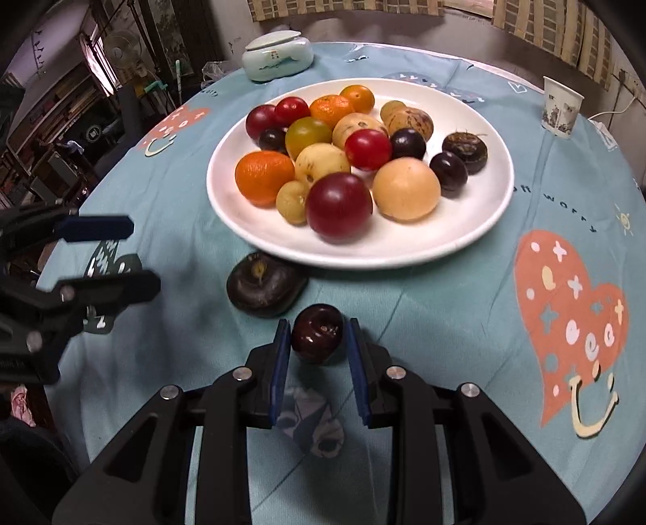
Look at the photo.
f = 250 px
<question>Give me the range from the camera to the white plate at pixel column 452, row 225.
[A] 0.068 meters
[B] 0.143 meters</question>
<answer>[B] 0.143 meters</answer>
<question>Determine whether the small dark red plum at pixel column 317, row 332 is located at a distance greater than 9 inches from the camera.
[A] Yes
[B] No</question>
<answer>[B] No</answer>
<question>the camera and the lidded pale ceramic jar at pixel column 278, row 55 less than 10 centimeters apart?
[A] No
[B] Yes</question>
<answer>[A] No</answer>
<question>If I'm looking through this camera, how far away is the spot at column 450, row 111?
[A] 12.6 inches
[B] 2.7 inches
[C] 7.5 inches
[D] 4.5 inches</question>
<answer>[C] 7.5 inches</answer>
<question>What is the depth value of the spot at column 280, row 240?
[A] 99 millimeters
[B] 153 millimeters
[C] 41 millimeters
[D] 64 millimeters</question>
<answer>[B] 153 millimeters</answer>
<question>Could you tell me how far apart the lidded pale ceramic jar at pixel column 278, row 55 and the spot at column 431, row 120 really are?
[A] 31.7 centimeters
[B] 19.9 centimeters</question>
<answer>[A] 31.7 centimeters</answer>
